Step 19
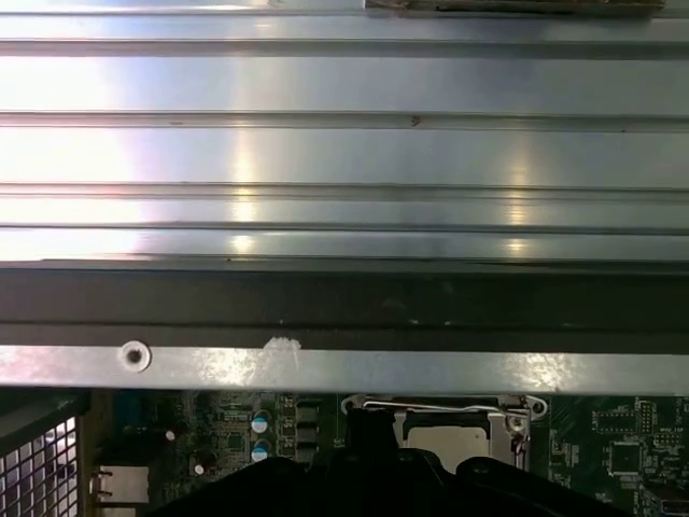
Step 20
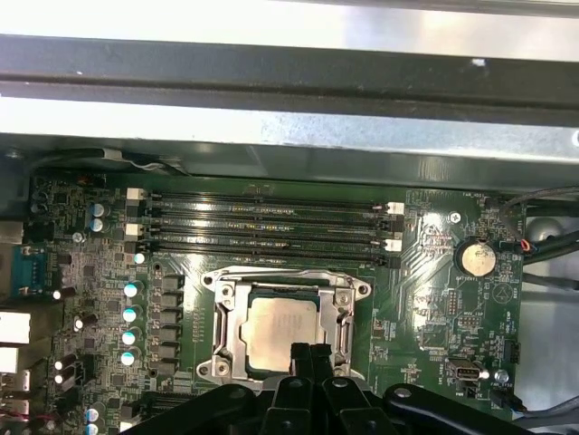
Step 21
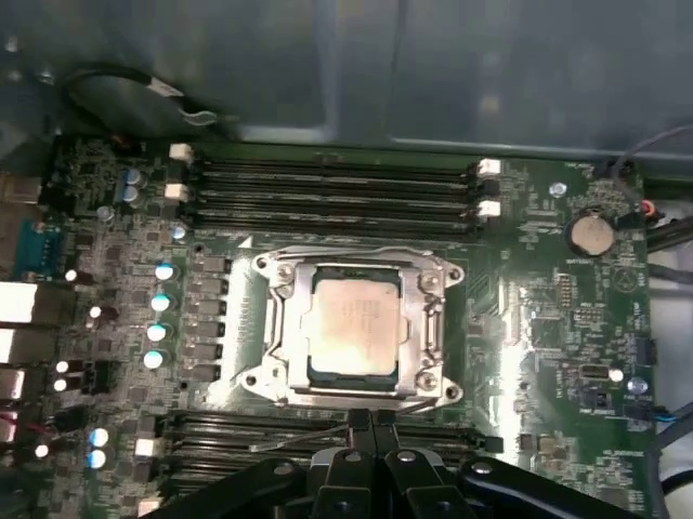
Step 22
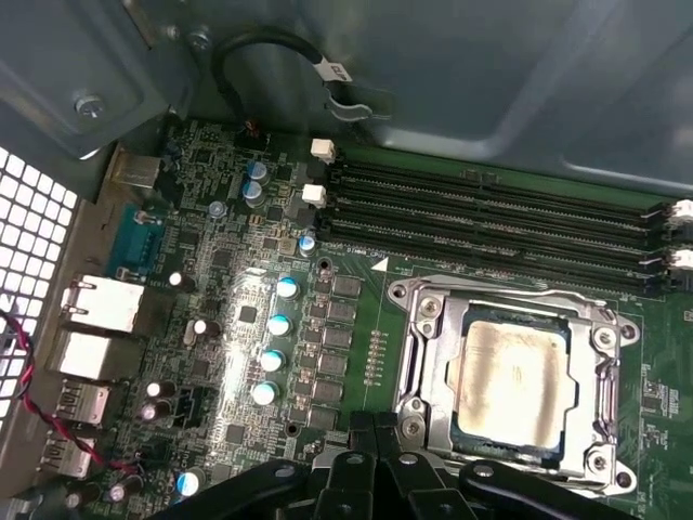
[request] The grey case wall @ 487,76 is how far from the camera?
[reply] 0.143 m
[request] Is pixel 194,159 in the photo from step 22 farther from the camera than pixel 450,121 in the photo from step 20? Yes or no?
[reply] yes
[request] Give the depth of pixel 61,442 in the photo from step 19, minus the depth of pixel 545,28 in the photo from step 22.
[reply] 0.052 m
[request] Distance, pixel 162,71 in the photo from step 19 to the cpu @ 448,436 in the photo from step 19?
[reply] 0.246 m
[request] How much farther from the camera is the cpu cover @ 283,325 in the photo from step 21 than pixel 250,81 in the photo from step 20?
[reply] 0.134 m
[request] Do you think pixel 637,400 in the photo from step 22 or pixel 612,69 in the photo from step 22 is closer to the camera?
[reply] pixel 612,69 in the photo from step 22
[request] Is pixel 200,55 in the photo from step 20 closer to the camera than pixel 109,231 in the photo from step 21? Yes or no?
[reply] yes
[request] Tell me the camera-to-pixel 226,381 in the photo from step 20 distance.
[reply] 0.215 m
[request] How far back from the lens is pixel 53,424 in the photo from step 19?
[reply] 0.167 m
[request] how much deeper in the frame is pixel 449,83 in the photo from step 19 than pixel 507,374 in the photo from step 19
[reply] 0.170 m
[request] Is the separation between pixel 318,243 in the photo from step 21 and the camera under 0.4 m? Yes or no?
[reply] yes
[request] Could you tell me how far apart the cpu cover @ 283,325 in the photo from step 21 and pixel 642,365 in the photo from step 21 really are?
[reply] 0.170 m
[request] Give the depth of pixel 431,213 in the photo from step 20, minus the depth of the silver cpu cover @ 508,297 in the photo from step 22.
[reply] 0.043 m
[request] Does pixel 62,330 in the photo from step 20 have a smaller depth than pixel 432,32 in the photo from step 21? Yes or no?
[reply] no
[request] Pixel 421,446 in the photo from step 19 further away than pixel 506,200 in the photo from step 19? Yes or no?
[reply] no
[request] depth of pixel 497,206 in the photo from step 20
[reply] 0.215 m
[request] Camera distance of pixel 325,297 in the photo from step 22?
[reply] 0.175 m
